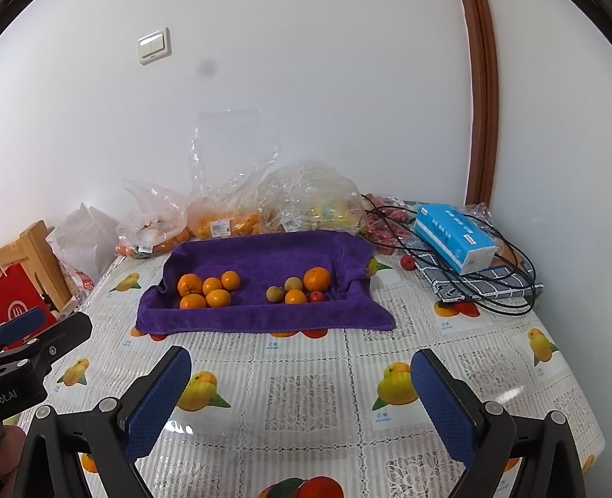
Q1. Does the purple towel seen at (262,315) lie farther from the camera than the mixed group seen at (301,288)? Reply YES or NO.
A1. NO.

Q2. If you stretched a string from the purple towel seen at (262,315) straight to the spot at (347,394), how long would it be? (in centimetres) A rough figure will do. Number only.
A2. 15

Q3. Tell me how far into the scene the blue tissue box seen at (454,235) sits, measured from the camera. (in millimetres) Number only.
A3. 405

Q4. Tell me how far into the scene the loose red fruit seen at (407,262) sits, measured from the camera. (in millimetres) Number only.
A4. 445

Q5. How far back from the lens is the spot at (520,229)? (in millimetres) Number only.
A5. 466

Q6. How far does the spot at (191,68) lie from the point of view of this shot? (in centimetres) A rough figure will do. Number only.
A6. 49

